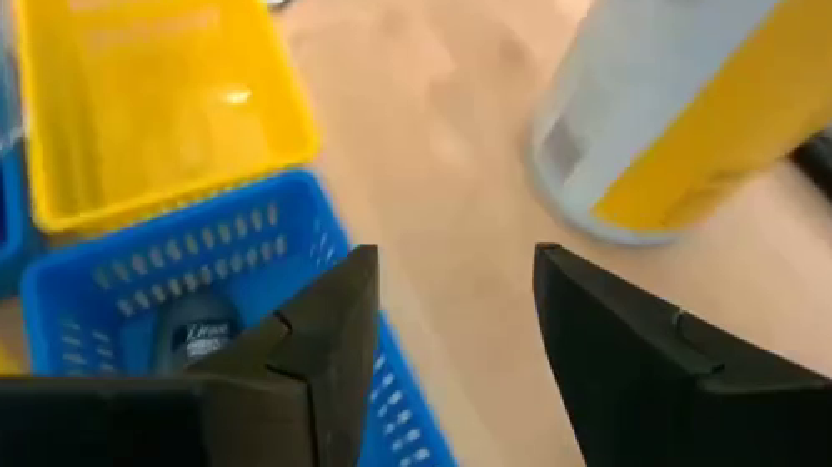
Give the along-axis distance from the fingertip plane to the blue tray at (250, 244). Report lengths in cm. No need to be exact. Answer in a sentence. Along where the gripper points, the separation between its tips and the blue tray at (250, 244) is 12 cm.
Relative to the hand, does the blue tray at (250, 244) fall on the left or right? Answer in a sentence. Horizontally, the blue tray at (250, 244) is offset from the gripper to the left.
